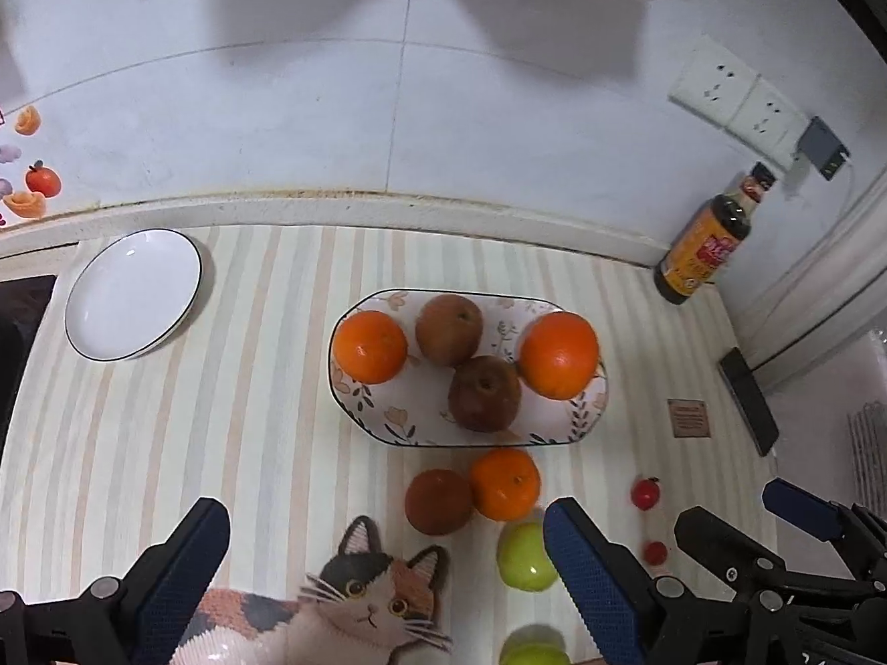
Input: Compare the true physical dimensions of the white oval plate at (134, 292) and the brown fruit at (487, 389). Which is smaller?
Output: brown fruit
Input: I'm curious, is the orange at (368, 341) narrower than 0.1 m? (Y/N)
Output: Y
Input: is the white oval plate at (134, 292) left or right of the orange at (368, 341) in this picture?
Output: left
